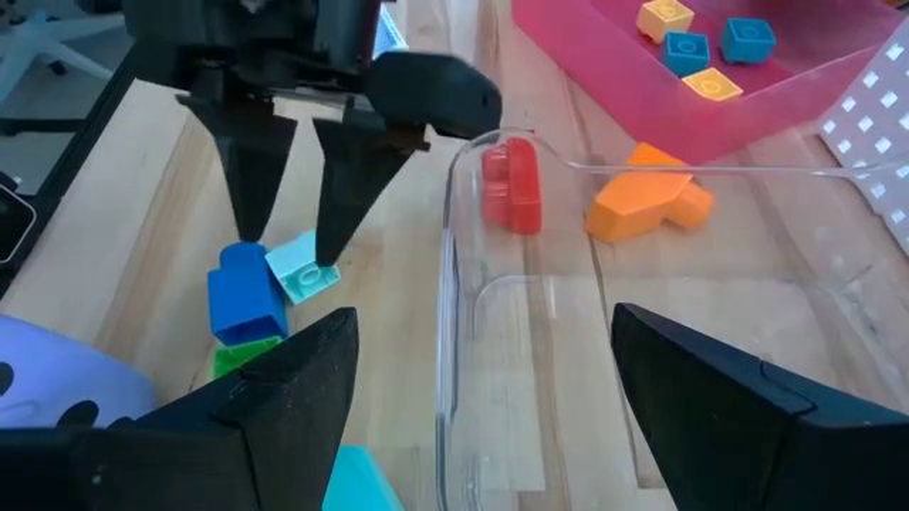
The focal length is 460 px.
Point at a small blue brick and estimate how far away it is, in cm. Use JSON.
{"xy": [247, 314], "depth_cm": 23.6}
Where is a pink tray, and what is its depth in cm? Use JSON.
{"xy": [831, 30], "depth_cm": 35.2}
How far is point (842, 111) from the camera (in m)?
0.321
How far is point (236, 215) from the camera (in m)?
0.243
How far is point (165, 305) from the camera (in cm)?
27.4
